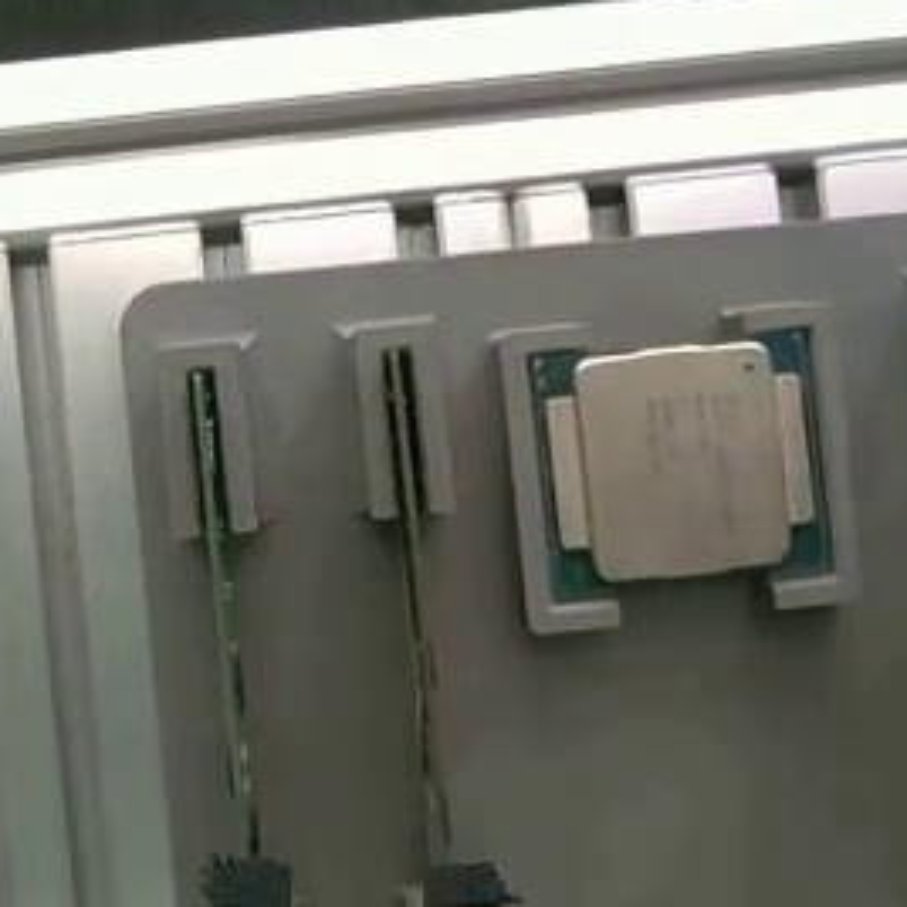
the square silver processor depth from viewpoint (cm):
25.2
the square silver processor grip opening (cm):
3.8
